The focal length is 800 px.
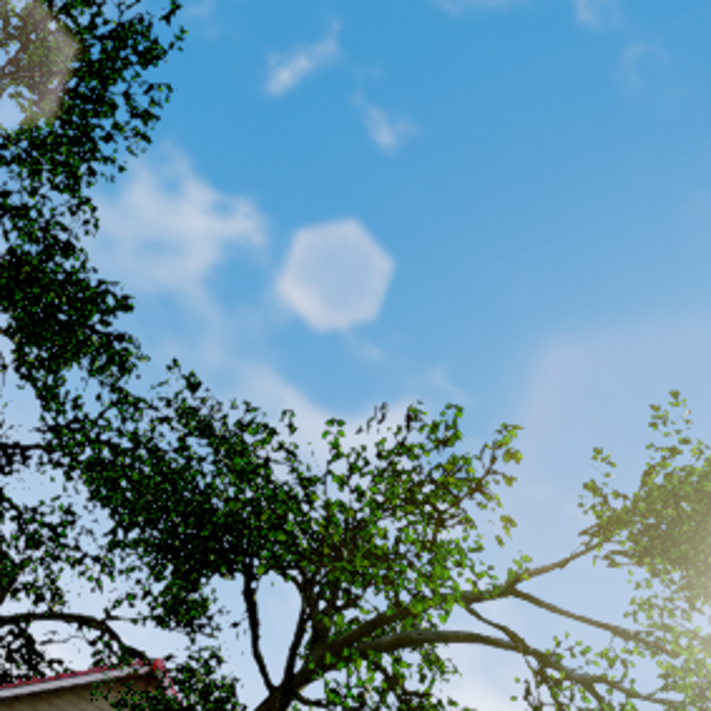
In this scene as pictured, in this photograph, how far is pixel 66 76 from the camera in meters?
13.1

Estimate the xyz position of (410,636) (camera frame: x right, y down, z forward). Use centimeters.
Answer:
(70, 483, 1663)

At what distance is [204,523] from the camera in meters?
15.7

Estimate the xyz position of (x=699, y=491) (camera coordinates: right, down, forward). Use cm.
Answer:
(447, 159, 1292)

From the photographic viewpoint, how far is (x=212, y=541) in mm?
15218

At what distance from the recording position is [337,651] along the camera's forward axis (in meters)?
15.4

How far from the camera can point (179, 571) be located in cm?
1482

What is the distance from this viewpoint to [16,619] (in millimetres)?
33763

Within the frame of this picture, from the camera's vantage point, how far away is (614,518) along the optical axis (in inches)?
582

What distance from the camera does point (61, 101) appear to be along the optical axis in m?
13.2

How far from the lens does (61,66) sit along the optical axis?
12.3 m
